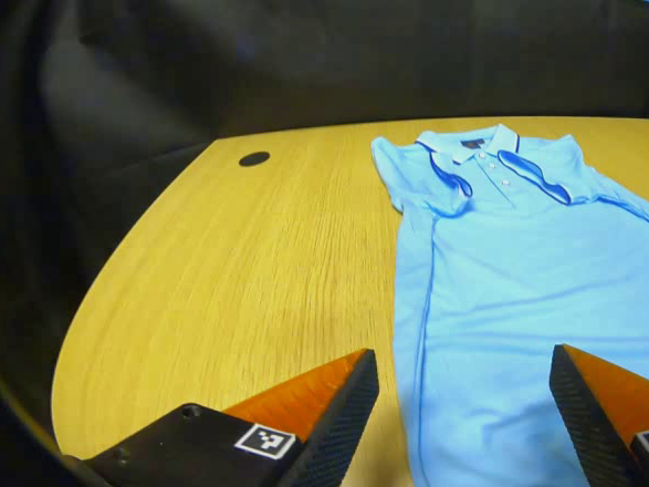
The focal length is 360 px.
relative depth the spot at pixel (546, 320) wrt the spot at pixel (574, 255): -0.040 metres
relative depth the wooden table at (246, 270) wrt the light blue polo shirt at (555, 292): 0.105 metres
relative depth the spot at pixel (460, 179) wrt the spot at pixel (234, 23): -0.148 metres
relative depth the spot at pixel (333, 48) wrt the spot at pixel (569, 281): 0.297 metres
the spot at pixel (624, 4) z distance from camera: 0.341 metres
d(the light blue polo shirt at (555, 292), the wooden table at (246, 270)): 0.273 metres
